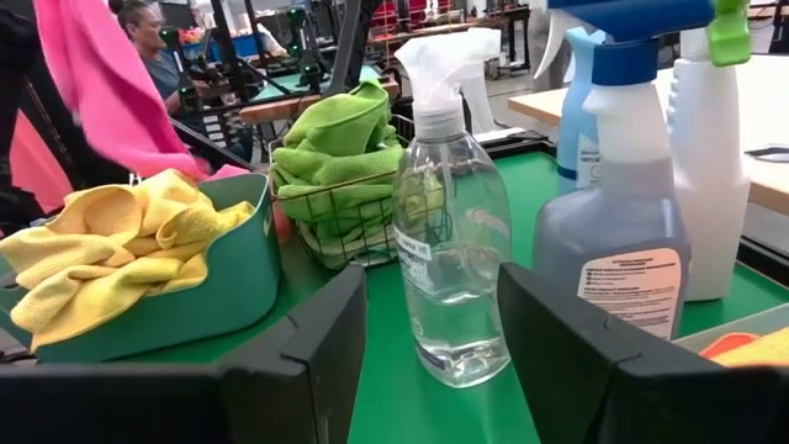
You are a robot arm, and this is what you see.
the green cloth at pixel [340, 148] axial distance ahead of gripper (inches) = 13.5
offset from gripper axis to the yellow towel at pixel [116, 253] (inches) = left by 10.5, then down by 4.0
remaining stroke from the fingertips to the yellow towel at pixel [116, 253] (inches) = 9.4
